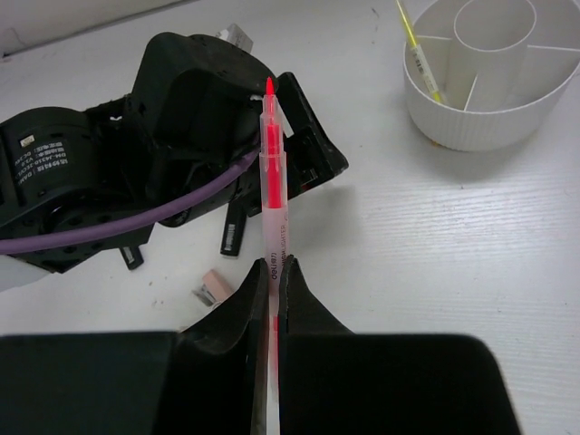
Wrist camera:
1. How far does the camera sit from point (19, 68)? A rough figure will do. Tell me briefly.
Approximately 73 cm.
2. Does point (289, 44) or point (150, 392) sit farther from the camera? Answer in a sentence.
That's point (289, 44).
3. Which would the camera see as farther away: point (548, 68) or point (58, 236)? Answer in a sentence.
Point (548, 68) is deeper.
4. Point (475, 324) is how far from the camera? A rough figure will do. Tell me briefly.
Approximately 34 cm.
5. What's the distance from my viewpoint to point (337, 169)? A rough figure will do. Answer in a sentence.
That's 31 cm.
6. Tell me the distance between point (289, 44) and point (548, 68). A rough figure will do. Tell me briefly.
Best guess: 33 cm.
